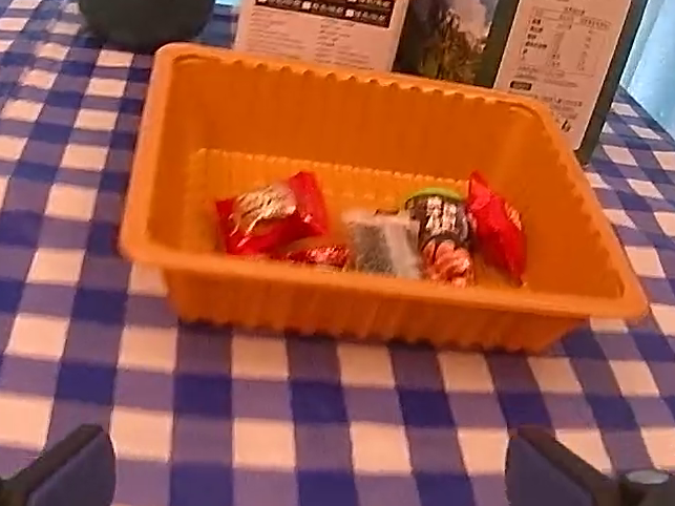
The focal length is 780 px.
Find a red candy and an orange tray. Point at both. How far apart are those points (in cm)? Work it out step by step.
Red candy: at (271, 215), depth ≈ 43.9 cm
Orange tray: at (230, 121), depth ≈ 52.0 cm
Difference in the image plane ≈ 7.4 cm
Depth difference = 52.0 - 43.9 = 8.1 cm
Straight-line distance = √(difference in the image plane² + depth difference²) = √(7.4² + 8.1²) = 11.0 cm
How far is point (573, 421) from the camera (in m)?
0.401
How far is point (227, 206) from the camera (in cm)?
45.6
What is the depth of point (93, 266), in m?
0.426
